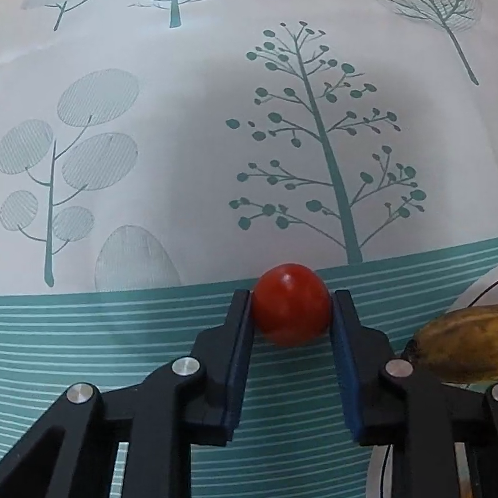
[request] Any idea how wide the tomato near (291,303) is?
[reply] Roughly 1.0 inches
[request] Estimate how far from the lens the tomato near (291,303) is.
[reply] Roughly 4.3 inches
